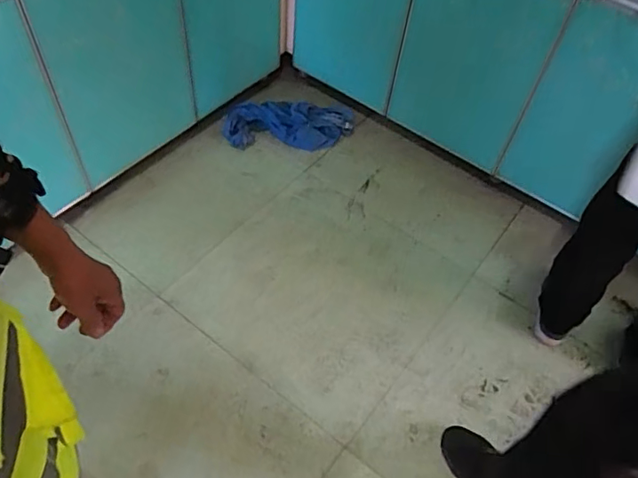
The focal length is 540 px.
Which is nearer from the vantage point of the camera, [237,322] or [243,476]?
[243,476]

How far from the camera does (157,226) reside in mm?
1586

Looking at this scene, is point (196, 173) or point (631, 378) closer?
point (631, 378)

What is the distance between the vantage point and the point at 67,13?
59.25 inches

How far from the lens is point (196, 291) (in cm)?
142.6

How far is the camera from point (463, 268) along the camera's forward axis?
1552mm

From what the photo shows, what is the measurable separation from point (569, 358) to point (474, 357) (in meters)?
0.23

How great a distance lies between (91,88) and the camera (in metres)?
1.68

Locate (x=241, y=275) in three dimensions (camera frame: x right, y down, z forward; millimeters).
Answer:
(-213, 101, 1490)

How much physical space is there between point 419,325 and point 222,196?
736 millimetres

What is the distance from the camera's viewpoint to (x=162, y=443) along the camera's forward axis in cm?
117.8

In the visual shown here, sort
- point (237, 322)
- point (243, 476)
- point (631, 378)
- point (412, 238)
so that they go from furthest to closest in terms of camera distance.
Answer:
point (412, 238) > point (237, 322) > point (243, 476) > point (631, 378)

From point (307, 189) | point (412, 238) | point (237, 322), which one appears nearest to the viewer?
point (237, 322)

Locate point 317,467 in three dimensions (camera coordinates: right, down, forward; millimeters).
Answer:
(-3, 494, 1174)

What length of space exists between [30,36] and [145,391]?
801 millimetres

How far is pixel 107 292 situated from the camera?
0.60 meters

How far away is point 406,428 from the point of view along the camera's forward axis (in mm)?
1229

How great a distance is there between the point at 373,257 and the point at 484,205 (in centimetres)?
44.7

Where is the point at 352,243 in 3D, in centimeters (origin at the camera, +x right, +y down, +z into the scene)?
(9.6, 1.4, 156.3)

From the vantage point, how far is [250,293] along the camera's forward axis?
1455 millimetres

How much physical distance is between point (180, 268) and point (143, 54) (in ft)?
2.02

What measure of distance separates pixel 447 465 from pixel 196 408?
57.2cm

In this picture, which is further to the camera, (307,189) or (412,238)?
(307,189)
